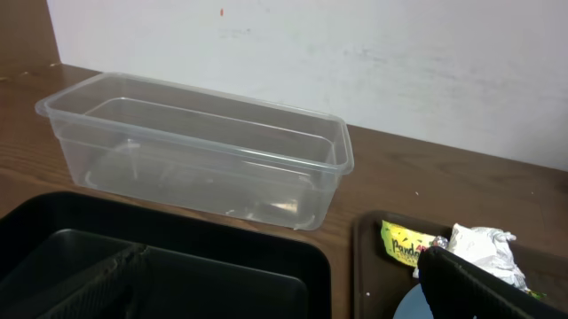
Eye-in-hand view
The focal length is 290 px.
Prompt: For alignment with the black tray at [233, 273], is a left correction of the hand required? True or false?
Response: true

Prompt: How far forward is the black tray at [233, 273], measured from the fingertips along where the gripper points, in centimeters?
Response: 12.3 cm

